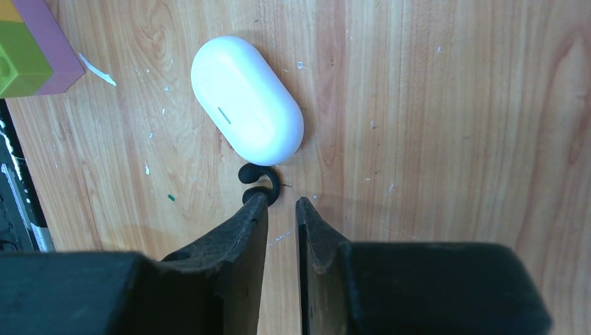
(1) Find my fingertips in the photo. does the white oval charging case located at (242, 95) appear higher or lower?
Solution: Higher
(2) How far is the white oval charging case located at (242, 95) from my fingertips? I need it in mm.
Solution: Approximately 54 mm
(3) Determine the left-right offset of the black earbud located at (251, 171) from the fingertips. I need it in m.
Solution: Left 0.017 m
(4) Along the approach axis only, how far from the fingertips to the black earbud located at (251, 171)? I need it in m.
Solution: Approximately 0.024 m
